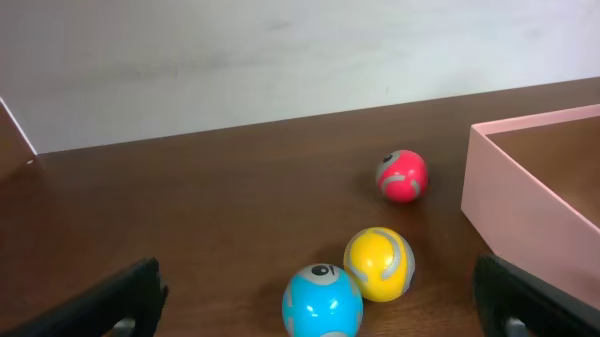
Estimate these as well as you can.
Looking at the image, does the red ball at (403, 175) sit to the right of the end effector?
Yes
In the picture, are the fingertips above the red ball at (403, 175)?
No.
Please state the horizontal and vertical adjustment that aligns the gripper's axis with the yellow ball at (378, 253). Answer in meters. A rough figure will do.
Aligning the claw with the yellow ball at (378, 253) in the end effector's frame takes 0.04 m to the right and 0.10 m down.
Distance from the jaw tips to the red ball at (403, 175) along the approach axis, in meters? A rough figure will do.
That'd be 0.23 m.
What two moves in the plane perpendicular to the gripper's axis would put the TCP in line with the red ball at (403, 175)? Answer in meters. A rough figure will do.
The sideways and vertical offset from the gripper's axis to the red ball at (403, 175) is 0.09 m to the right and 0.10 m down.
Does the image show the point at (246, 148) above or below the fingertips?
The point at (246, 148) appears above the fingertips in the image.
